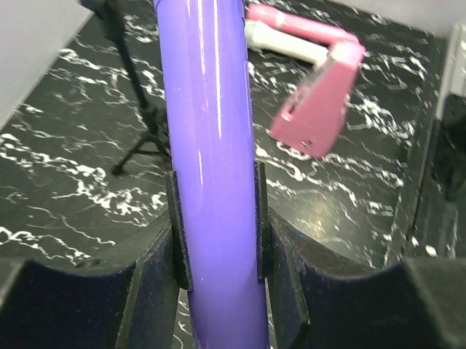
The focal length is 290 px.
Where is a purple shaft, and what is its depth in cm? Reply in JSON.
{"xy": [202, 41], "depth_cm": 10.4}
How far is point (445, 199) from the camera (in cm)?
50.0
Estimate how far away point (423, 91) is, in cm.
57.4
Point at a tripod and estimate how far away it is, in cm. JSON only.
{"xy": [111, 11], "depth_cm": 21.6}
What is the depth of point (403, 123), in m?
0.55
